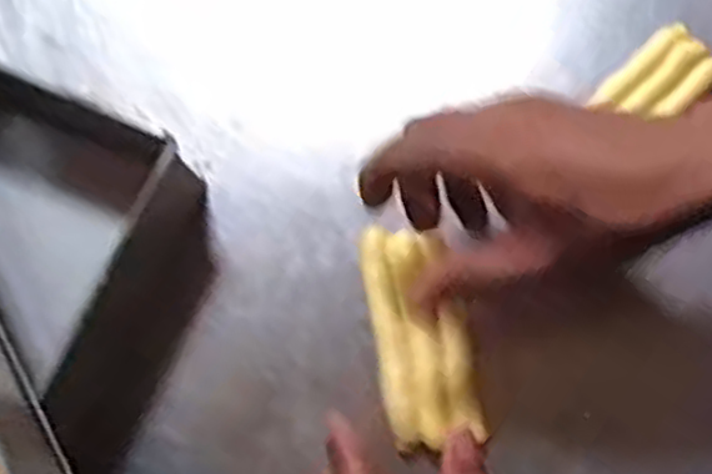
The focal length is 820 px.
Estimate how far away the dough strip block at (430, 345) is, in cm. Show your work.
Edge pixels: (398, 230), (440, 451)
True size ≈ 11.2 cm
Apparent size = √((440 − 398)² + (451 − 230)²) = 225 px
Distance = focal length × true size / apparent size = 820 × 11.2 / 225 = 40.8 cm
